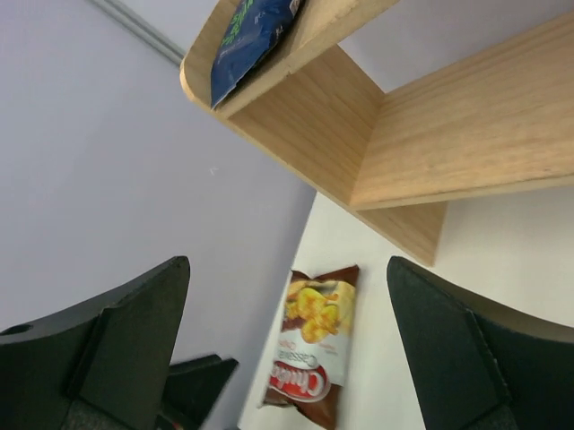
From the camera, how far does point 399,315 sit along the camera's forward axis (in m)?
0.134

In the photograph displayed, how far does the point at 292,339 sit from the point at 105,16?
765 mm

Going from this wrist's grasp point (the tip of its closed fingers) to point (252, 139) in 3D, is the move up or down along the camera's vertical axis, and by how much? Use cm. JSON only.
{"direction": "up", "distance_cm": 11.0}

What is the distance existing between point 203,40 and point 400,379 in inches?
21.03

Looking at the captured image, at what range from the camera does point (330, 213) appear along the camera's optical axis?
885 mm

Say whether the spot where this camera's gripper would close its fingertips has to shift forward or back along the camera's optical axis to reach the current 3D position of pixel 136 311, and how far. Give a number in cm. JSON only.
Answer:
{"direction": "back", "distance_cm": 4.9}

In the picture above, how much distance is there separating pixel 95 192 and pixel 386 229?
22.00 inches

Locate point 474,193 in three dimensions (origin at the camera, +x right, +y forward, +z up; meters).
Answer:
(0.184, 0.348, 0.025)

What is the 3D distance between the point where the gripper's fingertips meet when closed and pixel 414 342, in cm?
5.8

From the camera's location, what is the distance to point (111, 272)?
69.4 cm

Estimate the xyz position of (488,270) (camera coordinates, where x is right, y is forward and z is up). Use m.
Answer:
(0.290, 0.510, -0.076)

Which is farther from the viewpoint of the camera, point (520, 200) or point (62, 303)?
point (62, 303)

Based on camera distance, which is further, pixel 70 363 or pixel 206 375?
pixel 206 375

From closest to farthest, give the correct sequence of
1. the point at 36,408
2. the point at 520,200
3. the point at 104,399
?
1. the point at 36,408
2. the point at 104,399
3. the point at 520,200

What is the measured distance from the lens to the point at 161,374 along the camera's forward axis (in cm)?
12.0

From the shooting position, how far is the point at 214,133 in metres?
0.861

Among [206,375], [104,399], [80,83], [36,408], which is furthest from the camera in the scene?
[80,83]

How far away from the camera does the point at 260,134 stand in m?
0.405

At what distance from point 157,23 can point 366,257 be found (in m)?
0.669

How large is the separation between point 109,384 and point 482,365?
0.088 m

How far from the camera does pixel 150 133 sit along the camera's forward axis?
76.6cm

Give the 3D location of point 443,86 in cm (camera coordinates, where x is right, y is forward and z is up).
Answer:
(19.6, 44.5, 16.9)

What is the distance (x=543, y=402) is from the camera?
6.1cm

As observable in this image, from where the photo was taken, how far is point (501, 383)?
70 millimetres

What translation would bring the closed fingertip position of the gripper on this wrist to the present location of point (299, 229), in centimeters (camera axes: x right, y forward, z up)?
(2.6, 84.2, -1.1)

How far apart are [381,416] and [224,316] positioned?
1.403 ft

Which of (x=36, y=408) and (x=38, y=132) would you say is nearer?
(x=36, y=408)
